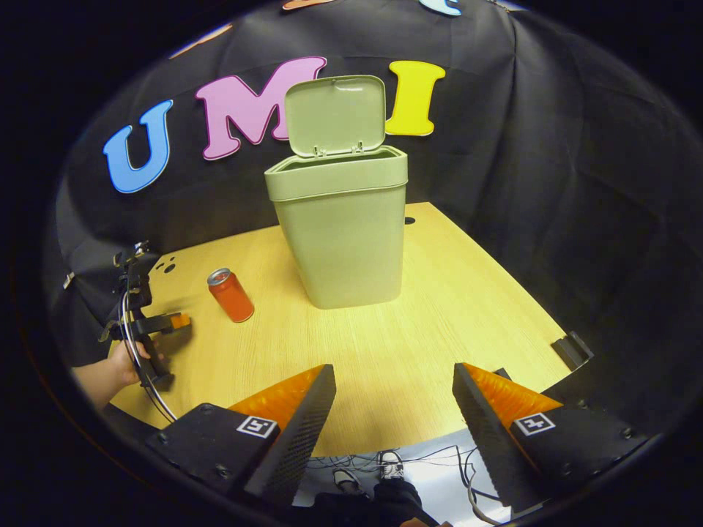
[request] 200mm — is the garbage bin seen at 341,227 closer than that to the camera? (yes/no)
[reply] No
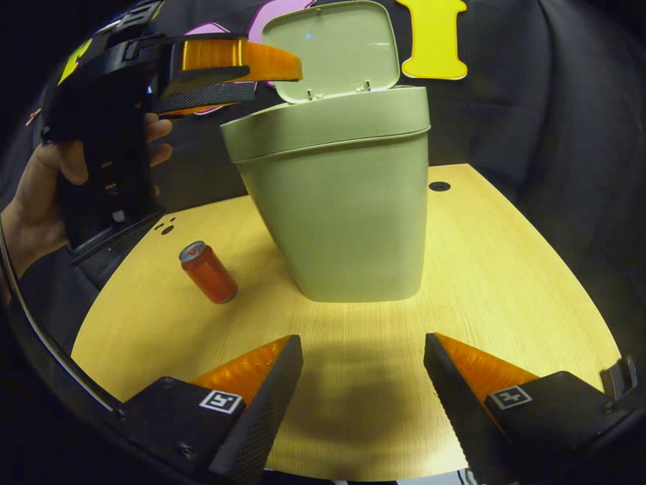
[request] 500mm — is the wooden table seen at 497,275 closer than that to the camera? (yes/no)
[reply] Yes
